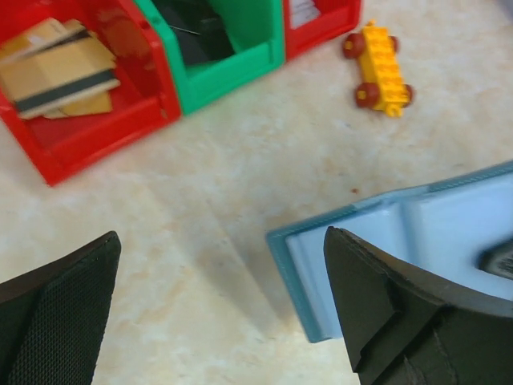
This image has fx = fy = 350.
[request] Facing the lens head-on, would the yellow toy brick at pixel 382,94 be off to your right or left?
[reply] Left
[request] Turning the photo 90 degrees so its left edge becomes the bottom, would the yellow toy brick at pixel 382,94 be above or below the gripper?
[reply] Above
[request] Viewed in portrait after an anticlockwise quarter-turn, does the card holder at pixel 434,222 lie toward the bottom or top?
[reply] Top
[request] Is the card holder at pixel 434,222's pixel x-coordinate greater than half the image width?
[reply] Yes
